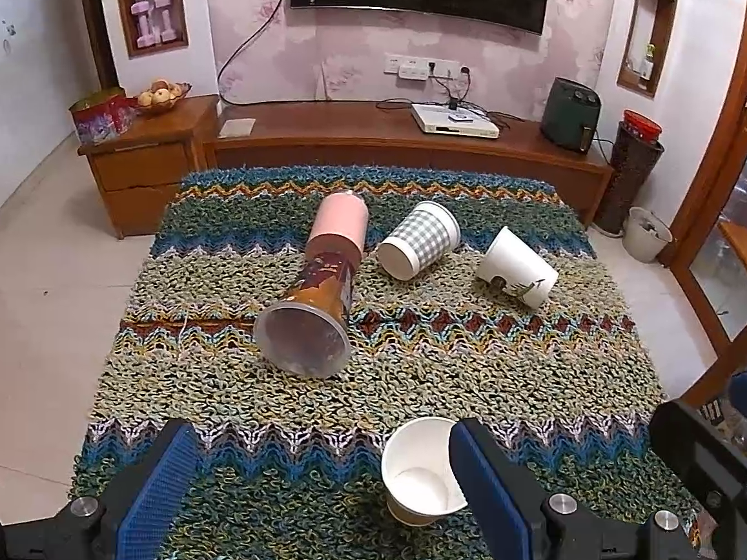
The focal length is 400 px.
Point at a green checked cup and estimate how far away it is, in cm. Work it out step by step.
Pixel: (418, 240)
Edges: (399, 223), (437, 261)
Apparent size = sqrt((437 - 399)^2 + (261 - 223)^2) = 54 px
Actual size ≈ 6.2 cm
Depth = focal length * actual size / apparent size = 400 * 6.2 / 54 = 45.9 cm
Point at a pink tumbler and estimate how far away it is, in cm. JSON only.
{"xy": [339, 221], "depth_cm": 44.6}
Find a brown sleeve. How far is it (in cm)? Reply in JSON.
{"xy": [419, 479], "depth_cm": 30.6}
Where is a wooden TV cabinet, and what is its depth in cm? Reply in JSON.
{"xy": [383, 140], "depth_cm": 135.6}
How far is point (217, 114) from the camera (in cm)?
149.3
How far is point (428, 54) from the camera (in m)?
1.409
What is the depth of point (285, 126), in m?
1.437
